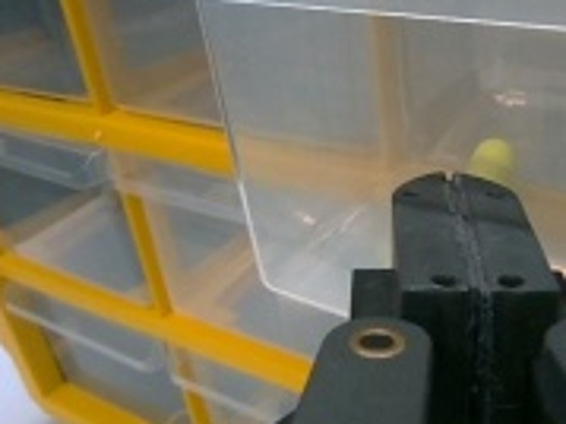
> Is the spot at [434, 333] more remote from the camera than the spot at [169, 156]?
No.
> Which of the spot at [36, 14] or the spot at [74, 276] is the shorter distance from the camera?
The spot at [36, 14].
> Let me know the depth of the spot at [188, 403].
33.3 cm.
